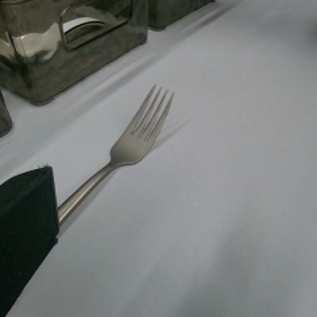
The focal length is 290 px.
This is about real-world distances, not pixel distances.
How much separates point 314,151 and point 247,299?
129 mm

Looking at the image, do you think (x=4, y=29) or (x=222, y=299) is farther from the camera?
(x=4, y=29)

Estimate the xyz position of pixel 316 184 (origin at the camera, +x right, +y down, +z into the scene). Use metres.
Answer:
(0.108, 0.018, 0.192)

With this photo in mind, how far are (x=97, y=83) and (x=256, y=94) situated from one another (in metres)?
0.143

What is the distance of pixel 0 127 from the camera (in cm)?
20.0

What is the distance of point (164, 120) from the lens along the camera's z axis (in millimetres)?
225

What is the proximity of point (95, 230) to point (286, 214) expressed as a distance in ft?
0.376

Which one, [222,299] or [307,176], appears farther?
[307,176]

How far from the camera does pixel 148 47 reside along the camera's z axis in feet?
0.994

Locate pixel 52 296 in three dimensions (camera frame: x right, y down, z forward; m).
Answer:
(-0.050, 0.065, 0.136)

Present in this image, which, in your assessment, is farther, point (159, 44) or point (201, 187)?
point (159, 44)

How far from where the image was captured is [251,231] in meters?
0.165

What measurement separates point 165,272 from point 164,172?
0.217 ft

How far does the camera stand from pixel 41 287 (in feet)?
0.456

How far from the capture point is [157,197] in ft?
0.581

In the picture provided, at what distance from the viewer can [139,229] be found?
0.532 ft

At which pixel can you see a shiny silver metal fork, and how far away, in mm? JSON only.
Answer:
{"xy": [120, 149], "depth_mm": 201}

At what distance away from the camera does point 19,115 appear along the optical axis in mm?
220
